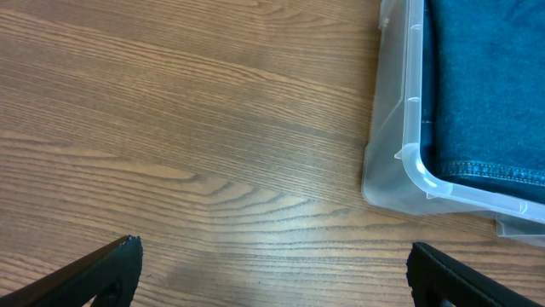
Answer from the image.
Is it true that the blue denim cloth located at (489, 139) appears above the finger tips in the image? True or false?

true

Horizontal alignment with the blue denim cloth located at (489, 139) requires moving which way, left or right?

right

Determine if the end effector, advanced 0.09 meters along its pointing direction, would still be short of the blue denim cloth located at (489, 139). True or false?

true

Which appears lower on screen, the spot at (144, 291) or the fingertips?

the spot at (144, 291)

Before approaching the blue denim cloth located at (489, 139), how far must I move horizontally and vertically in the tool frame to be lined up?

right 0.186 meters / down 0.020 meters

